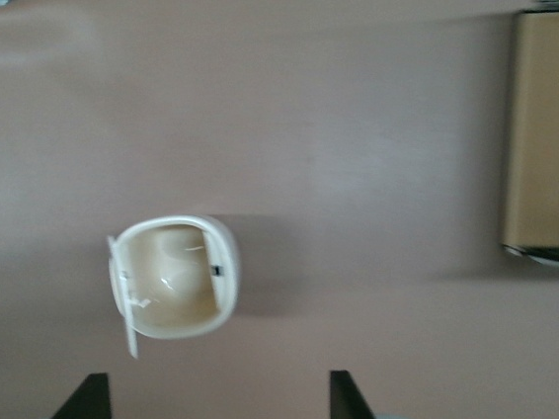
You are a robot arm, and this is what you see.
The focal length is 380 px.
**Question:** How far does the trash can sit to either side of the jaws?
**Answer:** 7.2 cm to the left

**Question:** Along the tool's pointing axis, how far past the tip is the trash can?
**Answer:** Around 29.1 cm

